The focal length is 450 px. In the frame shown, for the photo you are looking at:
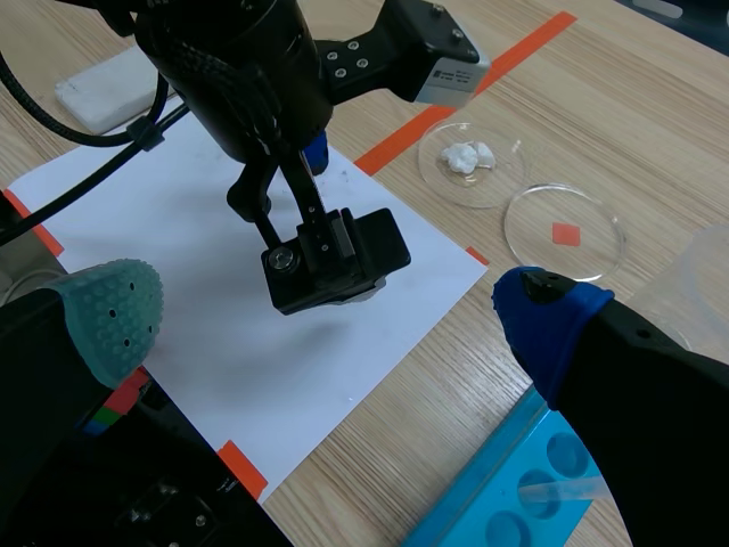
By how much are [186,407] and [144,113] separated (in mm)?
255

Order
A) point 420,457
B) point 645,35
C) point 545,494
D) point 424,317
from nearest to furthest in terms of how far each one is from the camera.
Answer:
1. point 545,494
2. point 420,457
3. point 424,317
4. point 645,35

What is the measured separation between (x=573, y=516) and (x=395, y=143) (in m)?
0.296

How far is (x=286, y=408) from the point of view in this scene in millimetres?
274

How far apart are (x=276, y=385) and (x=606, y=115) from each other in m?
0.379

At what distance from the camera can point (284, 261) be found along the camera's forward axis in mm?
212

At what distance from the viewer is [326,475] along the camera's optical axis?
258mm

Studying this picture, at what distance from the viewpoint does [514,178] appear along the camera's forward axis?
369 mm

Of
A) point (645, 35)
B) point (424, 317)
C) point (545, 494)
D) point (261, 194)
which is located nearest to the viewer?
point (261, 194)

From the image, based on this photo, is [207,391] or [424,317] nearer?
[207,391]

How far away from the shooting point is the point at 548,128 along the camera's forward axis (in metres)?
0.400

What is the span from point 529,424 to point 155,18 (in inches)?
10.75

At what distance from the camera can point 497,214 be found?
1.154ft

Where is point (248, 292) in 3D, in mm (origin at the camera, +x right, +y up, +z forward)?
(-85, -15, 309)

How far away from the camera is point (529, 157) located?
38.2cm

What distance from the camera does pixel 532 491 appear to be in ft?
0.814

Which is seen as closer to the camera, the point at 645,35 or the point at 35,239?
the point at 35,239

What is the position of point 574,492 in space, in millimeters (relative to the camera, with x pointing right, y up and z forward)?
(104, -114, 227)

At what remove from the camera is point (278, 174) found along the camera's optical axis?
357mm

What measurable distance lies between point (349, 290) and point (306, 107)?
91 millimetres

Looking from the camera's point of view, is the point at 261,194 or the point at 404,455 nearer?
the point at 261,194

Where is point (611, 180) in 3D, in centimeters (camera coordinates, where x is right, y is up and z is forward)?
(20.3, 7.7, 37.6)

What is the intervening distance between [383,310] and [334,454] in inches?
3.84
